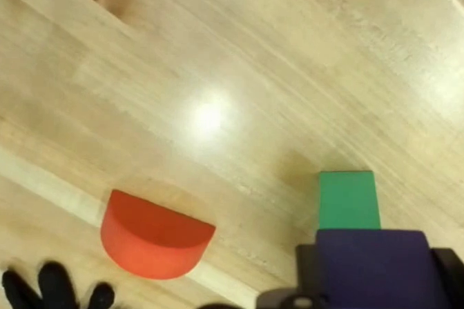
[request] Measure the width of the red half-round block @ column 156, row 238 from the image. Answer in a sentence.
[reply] It's about 74 millimetres across.
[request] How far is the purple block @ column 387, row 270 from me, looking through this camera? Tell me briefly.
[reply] Somewhere near 155 millimetres.
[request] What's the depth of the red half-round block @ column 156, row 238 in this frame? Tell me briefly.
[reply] 352 millimetres from the camera.
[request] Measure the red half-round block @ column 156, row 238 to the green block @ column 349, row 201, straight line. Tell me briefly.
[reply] Roughly 137 millimetres in a straight line.
